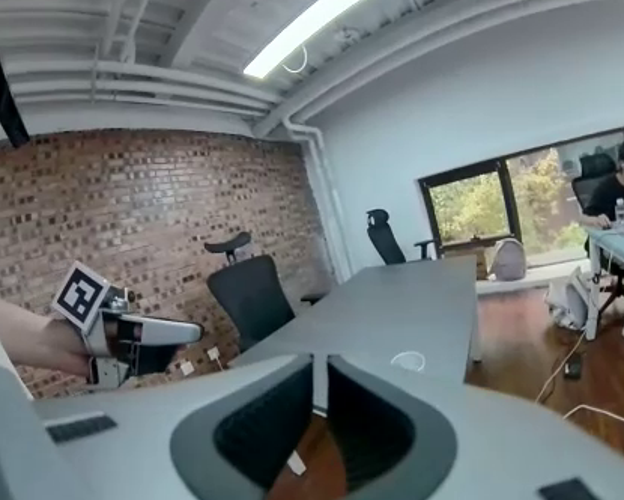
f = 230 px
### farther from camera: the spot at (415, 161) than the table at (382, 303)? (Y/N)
Y.

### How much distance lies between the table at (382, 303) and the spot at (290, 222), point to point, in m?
1.87

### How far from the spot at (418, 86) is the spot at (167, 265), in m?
2.96

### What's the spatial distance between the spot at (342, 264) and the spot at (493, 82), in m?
2.64

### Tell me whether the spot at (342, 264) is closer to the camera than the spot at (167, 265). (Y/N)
N.

